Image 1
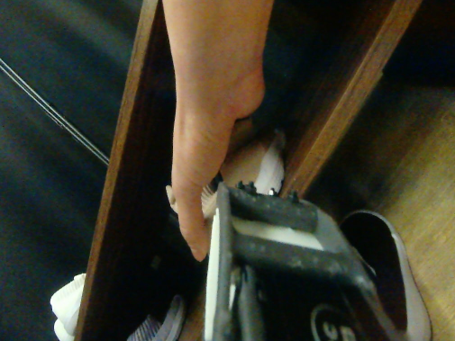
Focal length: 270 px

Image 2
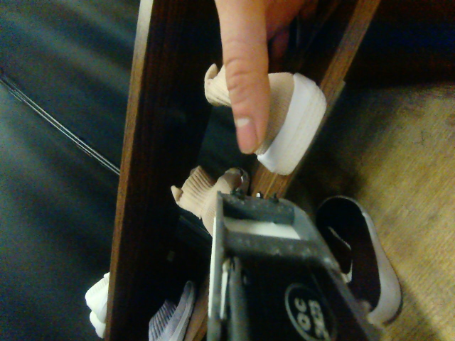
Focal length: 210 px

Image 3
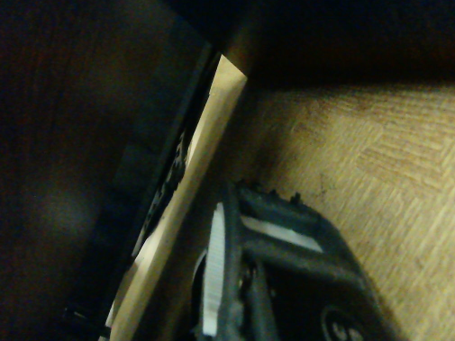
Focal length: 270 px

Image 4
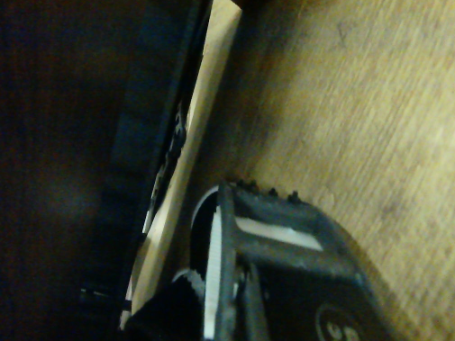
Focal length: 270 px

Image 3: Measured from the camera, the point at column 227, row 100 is 31.3 cm away.
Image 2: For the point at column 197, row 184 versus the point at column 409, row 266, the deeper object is the point at column 197, row 184.
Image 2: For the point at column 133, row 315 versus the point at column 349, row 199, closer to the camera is the point at column 349, row 199.
